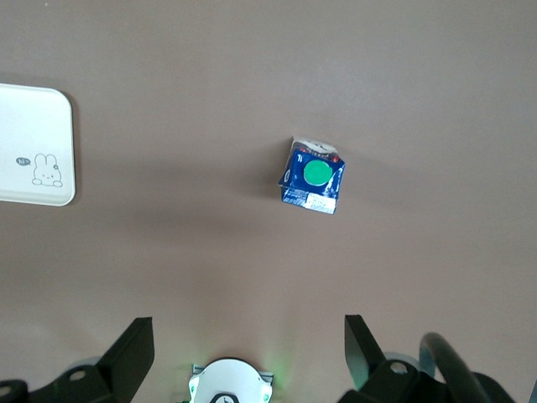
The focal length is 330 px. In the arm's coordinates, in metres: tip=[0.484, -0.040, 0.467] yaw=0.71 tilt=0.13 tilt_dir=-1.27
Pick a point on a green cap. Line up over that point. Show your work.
Green cap: pixel (317, 171)
Spot straight below the gripper: (274, 177)
Gap right in the picture ~ 0.061 m
Gap up in the picture ~ 0.039 m
Picture right, in the arm's axes = (cos(yaw), sin(yaw)) = (cos(0.71), sin(0.71)) = (0.758, 0.652)
Picture up, in the arm's axes = (-sin(yaw), cos(yaw)) = (-0.652, 0.758)
Move = gap right * picture right + gap up * picture up = 0.061 * (0.758, 0.652) + 0.039 * (-0.652, 0.758) = (0.021, 0.069) m
Goal = tip + move = (0.484, -0.040) + (0.021, 0.069) = (0.505, 0.029) m
Length of the move = sqrt(0.021**2 + 0.069**2) = 0.072 m
Lined up before moving (within 0.02 m)? 0.072 >= 0.02, so no
